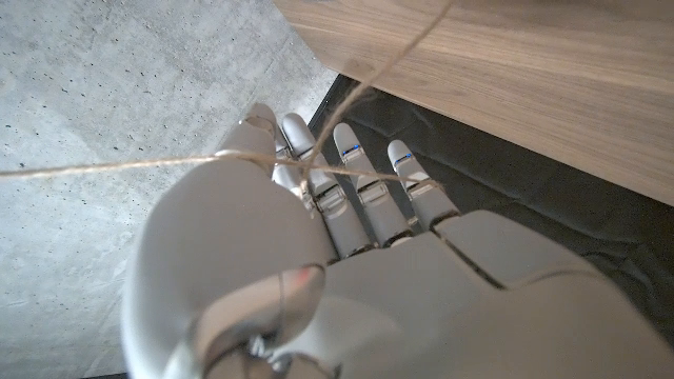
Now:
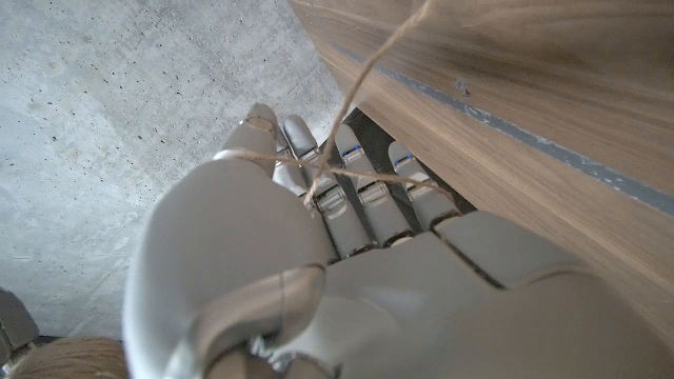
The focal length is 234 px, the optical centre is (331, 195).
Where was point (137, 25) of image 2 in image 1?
[86, 21]
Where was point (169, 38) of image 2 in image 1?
[124, 30]
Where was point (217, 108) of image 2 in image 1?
[192, 102]
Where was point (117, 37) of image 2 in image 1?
[66, 38]
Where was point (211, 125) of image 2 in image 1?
[189, 122]
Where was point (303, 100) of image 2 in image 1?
[282, 78]
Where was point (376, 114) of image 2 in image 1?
[361, 67]
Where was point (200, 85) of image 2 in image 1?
[169, 79]
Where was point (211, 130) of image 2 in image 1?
[190, 127]
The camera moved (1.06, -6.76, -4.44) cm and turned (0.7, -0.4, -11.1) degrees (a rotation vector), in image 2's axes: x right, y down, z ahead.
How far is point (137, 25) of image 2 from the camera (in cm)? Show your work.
Same point in image 1: (86, 21)
Lens distortion: small, but non-square pixels can throw off triangulation
Depth by eye ≈ 59.0 cm
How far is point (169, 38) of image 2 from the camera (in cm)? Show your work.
Same point in image 1: (124, 30)
Lens distortion: small, but non-square pixels can throw off triangulation
Depth by eye ≈ 62.5 cm
